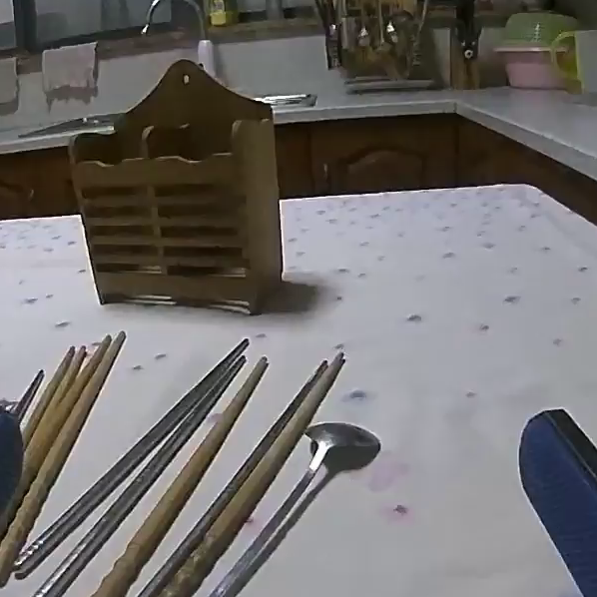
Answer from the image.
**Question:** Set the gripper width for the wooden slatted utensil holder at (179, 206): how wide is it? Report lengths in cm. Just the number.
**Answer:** 15.6

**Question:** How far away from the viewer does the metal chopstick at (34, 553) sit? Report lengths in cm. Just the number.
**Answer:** 21.4

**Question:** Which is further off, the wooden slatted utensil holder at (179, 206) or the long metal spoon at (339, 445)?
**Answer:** wooden slatted utensil holder

